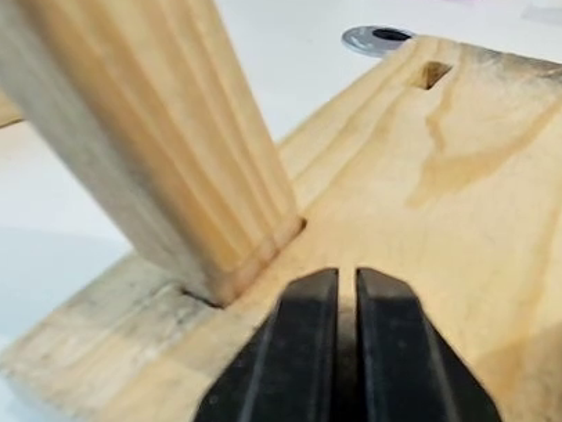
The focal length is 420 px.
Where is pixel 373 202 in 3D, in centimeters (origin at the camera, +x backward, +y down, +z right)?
(-12.8, -0.3, 2.8)

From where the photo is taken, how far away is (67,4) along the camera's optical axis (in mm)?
69

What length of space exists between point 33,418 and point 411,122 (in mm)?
151

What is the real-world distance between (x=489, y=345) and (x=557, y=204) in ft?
0.206

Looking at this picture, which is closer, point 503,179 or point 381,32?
point 503,179

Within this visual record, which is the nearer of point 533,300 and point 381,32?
point 533,300

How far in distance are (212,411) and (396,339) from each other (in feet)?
0.098

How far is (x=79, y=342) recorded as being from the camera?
93mm

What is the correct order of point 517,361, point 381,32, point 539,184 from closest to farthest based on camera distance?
point 517,361 < point 539,184 < point 381,32

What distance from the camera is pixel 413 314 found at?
2.72 inches

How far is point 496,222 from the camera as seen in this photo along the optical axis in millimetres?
118

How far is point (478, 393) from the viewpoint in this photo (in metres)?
0.055

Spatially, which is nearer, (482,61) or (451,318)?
(451,318)

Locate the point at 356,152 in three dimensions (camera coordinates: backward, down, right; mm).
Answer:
(-151, -21, 27)

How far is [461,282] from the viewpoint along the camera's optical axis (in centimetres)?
10.2

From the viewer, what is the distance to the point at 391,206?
0.413 feet

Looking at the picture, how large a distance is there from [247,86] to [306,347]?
59 mm

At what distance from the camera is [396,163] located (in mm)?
144

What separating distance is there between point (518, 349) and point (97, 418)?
8.9 cm

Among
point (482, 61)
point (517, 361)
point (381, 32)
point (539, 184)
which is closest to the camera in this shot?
point (517, 361)

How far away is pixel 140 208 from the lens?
0.283 feet

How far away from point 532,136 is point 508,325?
96 mm

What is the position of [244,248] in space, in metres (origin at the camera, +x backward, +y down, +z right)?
(-0.099, 0.009, -0.008)
